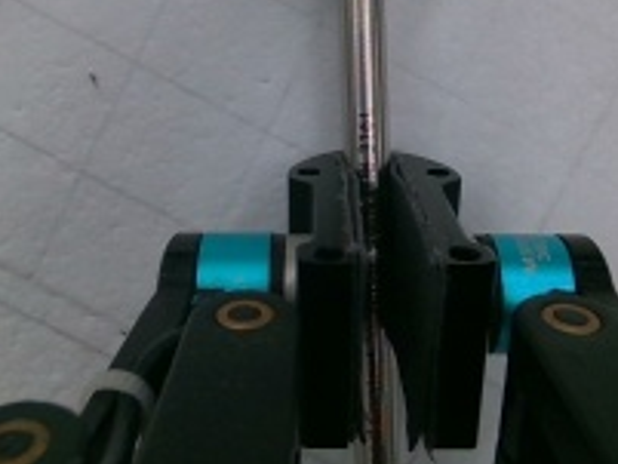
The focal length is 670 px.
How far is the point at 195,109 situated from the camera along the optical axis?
102 millimetres

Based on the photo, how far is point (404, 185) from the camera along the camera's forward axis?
0.082 m

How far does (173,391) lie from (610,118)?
7.9 centimetres

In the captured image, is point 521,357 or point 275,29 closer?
point 521,357

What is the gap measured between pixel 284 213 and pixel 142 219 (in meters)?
0.022

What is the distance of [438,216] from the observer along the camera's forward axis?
76mm

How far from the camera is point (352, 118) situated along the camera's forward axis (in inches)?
3.70

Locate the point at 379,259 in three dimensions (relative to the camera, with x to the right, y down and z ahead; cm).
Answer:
(0.9, 0.4, 8.9)

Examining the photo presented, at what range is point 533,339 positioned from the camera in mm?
64

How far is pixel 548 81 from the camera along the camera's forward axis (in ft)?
0.330

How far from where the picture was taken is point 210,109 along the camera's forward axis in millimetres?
102

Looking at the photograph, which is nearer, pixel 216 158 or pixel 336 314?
pixel 336 314

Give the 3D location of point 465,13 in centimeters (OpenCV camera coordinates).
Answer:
(2.4, -3.3, 9.9)

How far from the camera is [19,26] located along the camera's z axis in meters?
0.099

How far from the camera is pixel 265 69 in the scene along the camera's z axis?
10.1 centimetres

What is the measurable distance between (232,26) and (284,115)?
0.016 metres

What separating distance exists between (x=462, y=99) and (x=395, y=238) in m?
0.030

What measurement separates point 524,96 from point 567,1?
16 mm

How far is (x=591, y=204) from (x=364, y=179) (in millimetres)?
39

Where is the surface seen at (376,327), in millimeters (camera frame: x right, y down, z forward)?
(9, 12, 90)

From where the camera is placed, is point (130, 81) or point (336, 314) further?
point (130, 81)
